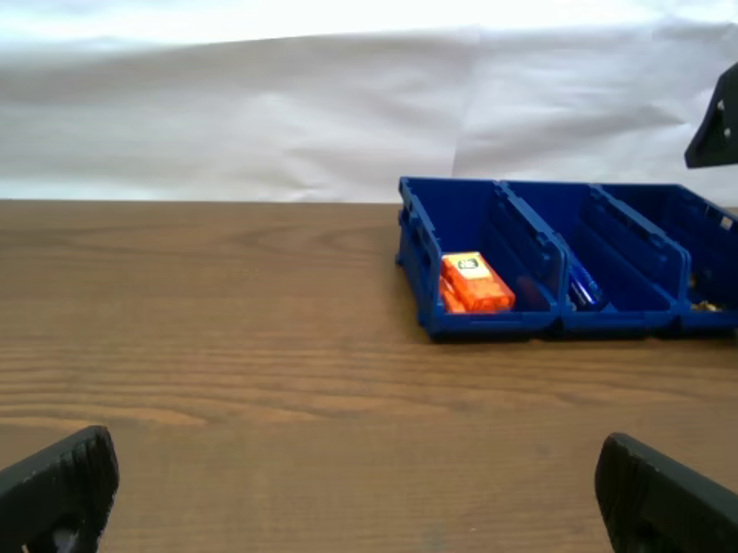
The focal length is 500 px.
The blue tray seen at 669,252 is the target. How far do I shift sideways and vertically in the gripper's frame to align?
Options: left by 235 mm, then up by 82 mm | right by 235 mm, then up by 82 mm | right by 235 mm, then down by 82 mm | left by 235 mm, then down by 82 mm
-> right by 235 mm, then down by 82 mm
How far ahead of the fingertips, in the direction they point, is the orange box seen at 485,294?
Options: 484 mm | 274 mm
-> 274 mm
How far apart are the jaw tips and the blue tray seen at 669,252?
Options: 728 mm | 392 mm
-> 392 mm
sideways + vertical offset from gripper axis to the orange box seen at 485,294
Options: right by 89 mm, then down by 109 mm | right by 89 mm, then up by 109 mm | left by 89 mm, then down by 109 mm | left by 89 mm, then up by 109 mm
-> right by 89 mm, then down by 109 mm
